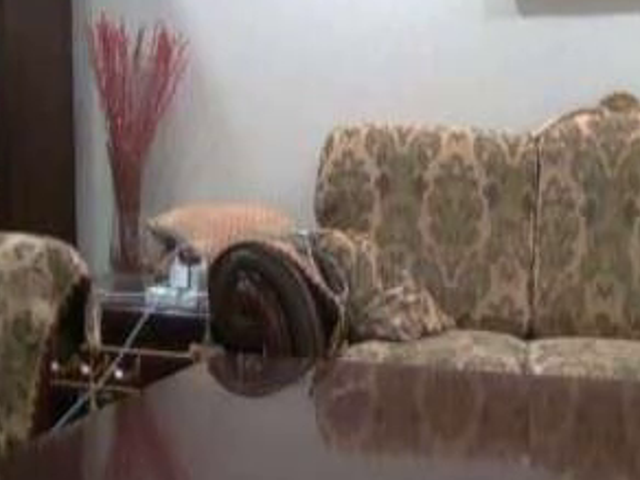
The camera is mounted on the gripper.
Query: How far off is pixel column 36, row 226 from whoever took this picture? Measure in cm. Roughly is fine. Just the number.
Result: 293
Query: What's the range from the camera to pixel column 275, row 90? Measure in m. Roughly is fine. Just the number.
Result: 2.93
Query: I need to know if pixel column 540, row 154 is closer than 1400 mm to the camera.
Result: No.
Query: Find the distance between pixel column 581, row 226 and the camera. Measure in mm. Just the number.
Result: 2279
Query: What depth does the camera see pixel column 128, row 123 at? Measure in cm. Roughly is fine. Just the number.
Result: 290
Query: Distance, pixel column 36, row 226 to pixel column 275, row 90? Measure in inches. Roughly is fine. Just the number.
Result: 41
